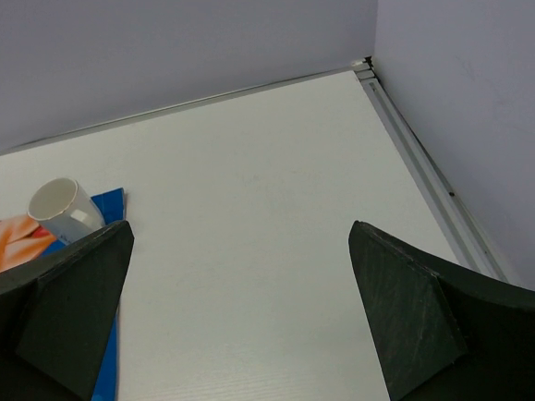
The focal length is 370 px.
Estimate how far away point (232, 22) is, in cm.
70.3
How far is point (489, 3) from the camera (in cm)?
40.6
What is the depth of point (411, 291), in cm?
9.3
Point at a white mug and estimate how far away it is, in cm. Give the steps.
Location: (63, 198)
Endpoints: (45, 228), (86, 194)
Size in pixels = √((86 − 45)² + (228 − 194)²) = 53 px
Actual size ≈ 7.6 cm
Distance = focal length × actual size / size in pixels = 370 × 7.6 / 53 = 53.1 cm
